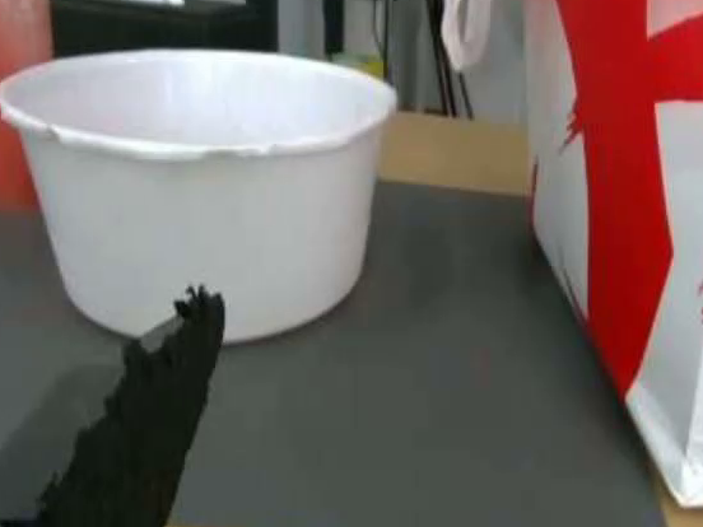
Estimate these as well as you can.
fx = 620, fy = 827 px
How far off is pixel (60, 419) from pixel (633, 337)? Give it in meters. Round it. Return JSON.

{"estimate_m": 0.25}

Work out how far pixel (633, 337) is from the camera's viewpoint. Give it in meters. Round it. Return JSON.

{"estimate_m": 0.28}

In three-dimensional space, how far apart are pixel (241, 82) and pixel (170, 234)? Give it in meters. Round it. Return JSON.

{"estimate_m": 0.21}

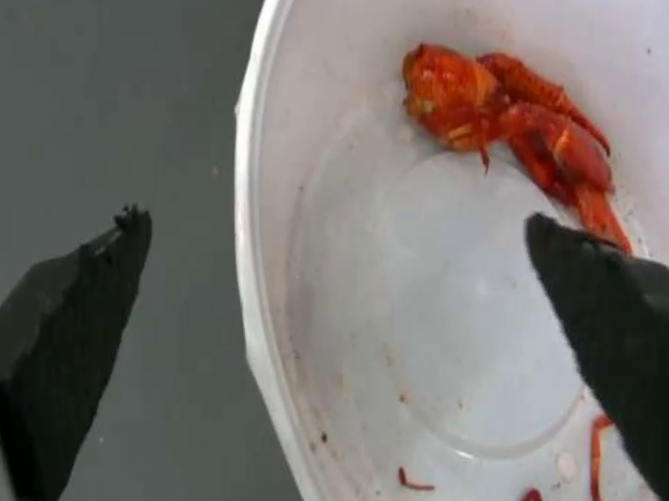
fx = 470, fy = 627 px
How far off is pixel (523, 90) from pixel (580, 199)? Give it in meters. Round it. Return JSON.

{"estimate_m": 0.05}

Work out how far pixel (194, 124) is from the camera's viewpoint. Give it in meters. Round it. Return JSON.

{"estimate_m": 0.22}

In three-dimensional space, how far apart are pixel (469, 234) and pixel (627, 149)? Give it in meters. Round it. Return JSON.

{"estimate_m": 0.09}

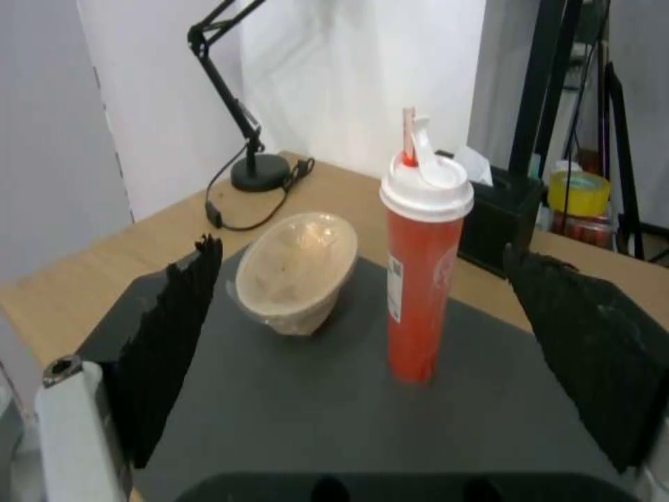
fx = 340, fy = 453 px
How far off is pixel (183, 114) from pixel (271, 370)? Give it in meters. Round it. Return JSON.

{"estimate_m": 0.87}

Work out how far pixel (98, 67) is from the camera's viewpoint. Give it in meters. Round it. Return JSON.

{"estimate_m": 0.91}

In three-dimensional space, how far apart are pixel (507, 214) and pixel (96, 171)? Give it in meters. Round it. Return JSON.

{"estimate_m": 1.07}

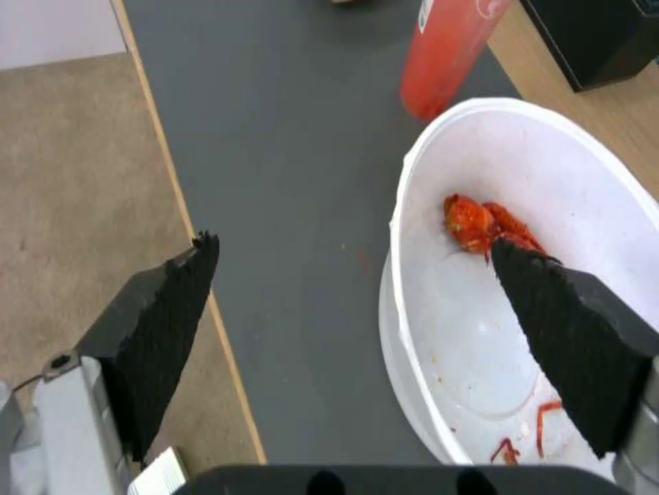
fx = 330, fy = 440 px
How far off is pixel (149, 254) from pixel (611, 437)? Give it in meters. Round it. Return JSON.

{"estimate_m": 1.08}

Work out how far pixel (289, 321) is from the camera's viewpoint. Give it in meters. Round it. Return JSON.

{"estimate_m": 0.27}

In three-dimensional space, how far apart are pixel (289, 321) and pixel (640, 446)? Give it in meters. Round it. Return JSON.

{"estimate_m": 0.22}

